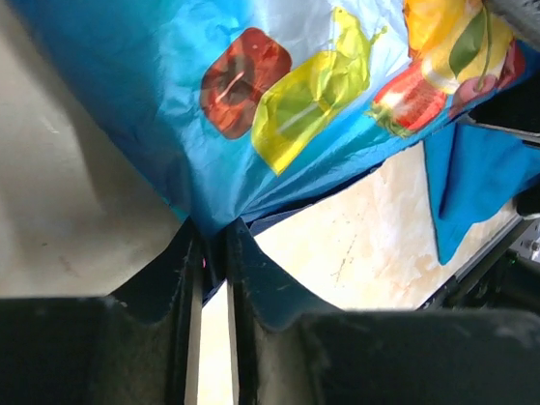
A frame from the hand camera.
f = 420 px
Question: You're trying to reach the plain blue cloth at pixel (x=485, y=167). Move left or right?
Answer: Right.

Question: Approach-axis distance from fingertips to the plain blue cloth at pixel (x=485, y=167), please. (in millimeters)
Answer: 112 mm.

